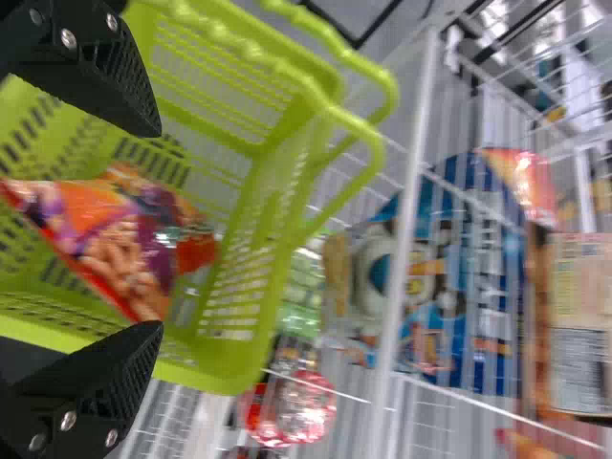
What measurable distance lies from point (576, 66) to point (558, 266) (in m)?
2.02

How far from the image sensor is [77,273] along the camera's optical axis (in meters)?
0.29

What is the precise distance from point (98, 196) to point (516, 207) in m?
0.41

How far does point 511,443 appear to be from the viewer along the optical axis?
0.891 feet

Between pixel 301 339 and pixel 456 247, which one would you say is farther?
pixel 301 339

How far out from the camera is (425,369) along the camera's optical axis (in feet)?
1.29

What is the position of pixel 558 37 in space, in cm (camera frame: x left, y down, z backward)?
(-217.4, -166.3, -326.5)

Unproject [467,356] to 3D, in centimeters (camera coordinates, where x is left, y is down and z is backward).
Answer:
(-15.3, 12.6, -36.6)

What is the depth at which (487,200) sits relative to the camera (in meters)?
0.41

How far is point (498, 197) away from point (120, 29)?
39.3 cm

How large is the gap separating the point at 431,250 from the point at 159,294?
29.0cm

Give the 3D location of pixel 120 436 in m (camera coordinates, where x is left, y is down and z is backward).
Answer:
(0.058, 0.064, -0.114)

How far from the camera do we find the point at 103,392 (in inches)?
4.27

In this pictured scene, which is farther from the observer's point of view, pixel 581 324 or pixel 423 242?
pixel 423 242

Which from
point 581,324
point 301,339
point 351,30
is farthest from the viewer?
point 351,30

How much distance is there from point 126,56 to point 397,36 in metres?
2.21

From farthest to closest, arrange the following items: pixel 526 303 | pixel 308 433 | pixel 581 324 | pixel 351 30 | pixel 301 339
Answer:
pixel 351 30
pixel 301 339
pixel 308 433
pixel 526 303
pixel 581 324

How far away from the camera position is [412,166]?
29.8 centimetres

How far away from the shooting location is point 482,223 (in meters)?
0.41

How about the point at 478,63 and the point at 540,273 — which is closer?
the point at 540,273

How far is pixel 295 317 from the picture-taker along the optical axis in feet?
2.47

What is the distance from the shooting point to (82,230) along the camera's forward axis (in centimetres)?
29.4

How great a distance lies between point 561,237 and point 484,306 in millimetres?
102
